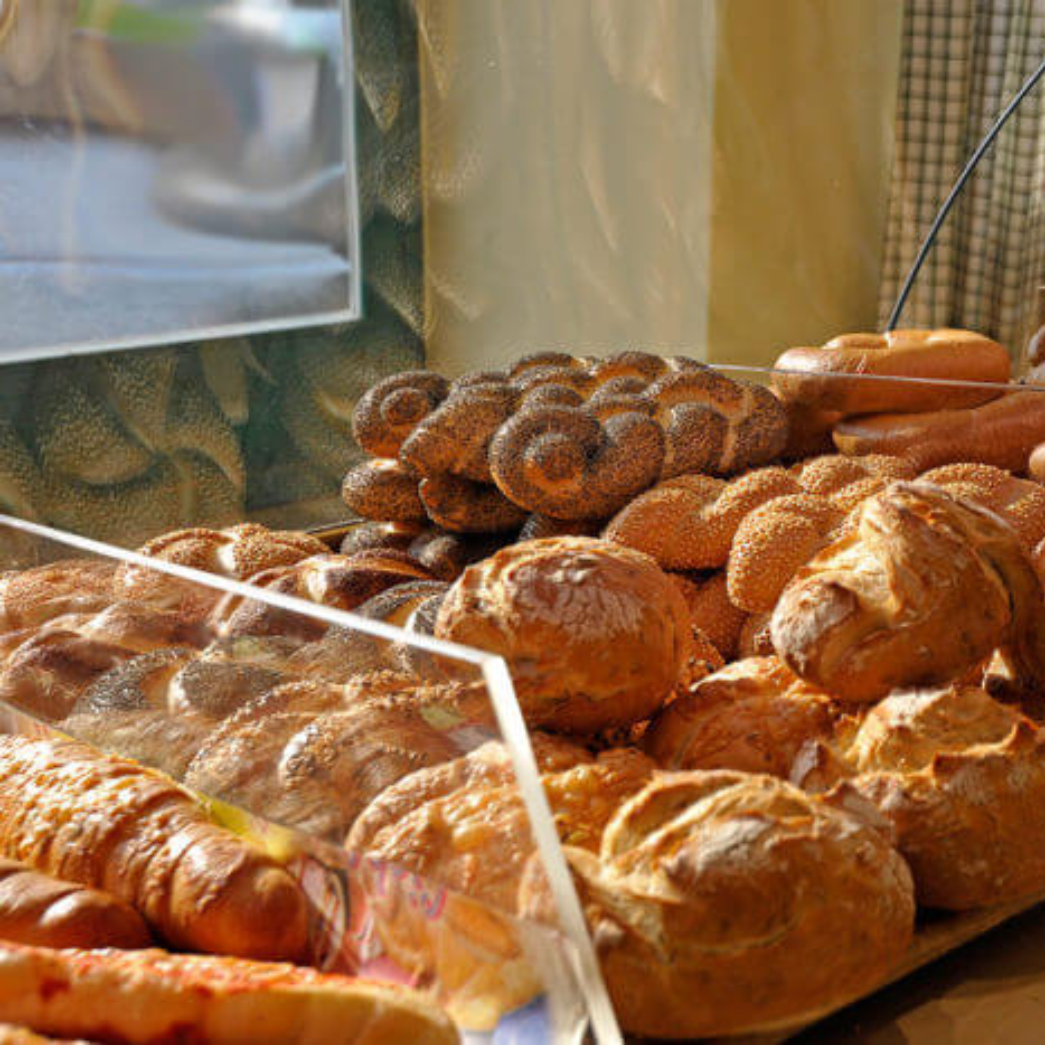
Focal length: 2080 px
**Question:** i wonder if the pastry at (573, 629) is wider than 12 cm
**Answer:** Nope

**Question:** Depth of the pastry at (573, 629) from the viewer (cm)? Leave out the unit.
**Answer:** 72.0

